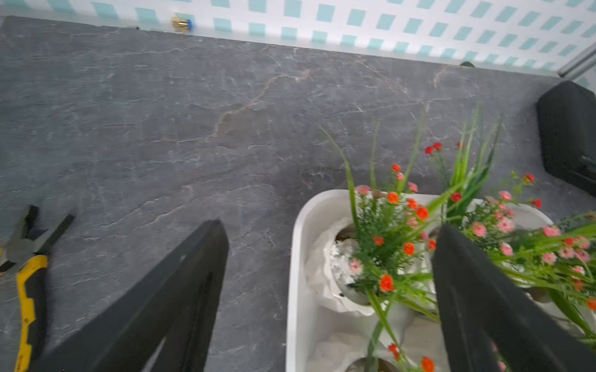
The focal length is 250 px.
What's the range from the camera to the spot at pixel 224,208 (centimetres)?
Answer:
I'd say 35.2 cm.
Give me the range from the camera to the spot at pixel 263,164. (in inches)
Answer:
That's 15.6 in.
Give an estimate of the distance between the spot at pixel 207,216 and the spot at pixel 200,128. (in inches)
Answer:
Somewhere around 5.4 in.
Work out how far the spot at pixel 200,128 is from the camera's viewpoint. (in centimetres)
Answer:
It's about 40.0 cm away.
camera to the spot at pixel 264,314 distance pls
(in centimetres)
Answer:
Its depth is about 29.8 cm.
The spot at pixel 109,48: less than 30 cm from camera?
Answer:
no
